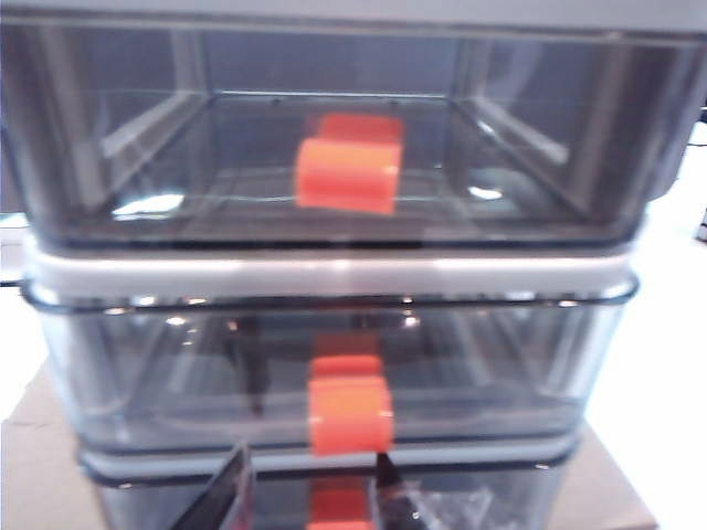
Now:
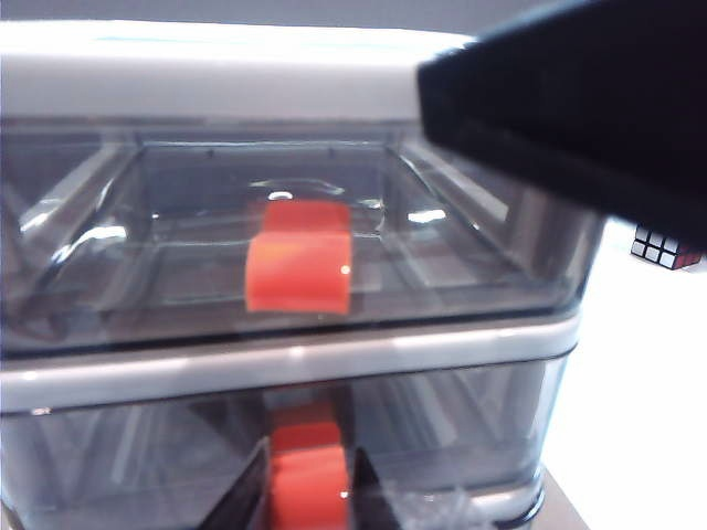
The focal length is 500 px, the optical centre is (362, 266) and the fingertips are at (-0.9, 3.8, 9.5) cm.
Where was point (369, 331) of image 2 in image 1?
[412, 250]
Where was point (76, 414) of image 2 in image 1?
[141, 321]
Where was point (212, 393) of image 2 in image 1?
[263, 305]
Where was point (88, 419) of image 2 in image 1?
[152, 330]
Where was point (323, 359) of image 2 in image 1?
[366, 273]
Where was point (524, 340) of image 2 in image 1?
[573, 272]
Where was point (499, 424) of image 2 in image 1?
[541, 373]
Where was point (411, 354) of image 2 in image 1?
[453, 277]
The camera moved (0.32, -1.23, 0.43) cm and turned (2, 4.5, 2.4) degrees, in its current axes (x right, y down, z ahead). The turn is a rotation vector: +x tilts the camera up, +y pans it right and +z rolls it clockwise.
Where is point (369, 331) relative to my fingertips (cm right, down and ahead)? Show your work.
Match in image 1: (412, 250)
Lens distortion: small
With the camera's turn undone = (412, 250) rotated by (-2, -4.5, -2.4) degrees = (372, 266)
Shift in y = 266 - 331 = -65 px
Pixels from centre = 266 - 266 = 0 px
Depth = (focal length · move down - pixels from centre · move ahead) / shift = (500 · (-1.23) - 0 · 0.43) / (-65) = (-615 - 0) / (-65) = -615 / (-65) = 9.5 cm
Right of the camera = (x - centre x) · depth / focal length = (369 - 362) · 9.5 / 500 = 0.1 cm
Down from the camera = (y - centre y) · depth / focal length = (331 - 266) · 9.5 / 500 = 1.2 cm
Offset = (right, down, depth) - fingertips = (0.1, 1.2, 9.5) - (-0.9, 3.8, 9.5) = (1.0, -2.6, 0.0) cm
Between the fingers? no
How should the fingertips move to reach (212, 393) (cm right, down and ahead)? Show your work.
Match in image 1: (263, 305)
Lens distortion: small
With the camera's turn undone = (263, 305) rotated by (-2, -4.5, -2.4) degrees = (223, 329)
Shift in y = 329 - 393 = -64 px
Pixels from centre = 329 - 266 = 63 px
Depth = (focal length · move down - pixels from centre · move ahead) / shift = (500 · (-1.23) - 63 · 0.43) / (-64) = (-615 - 27.09) / (-64) = -642.09 / (-64) = 10.0 cm
Right of the camera = (x - centre x) · depth / focal length = (212 - 362) · 10.0 / 500 = -3.0 cm
Down from the camera = (y - centre y) · depth / focal length = (393 - 266) · 10.0 / 500 = 2.5 cm
Offset = (right, down, depth) - fingertips = (-3.0, 2.5, 10.0) - (-0.9, 3.8, 9.5) = (-2.1, -1.3, 0.5) cm
Between the fingers? maybe
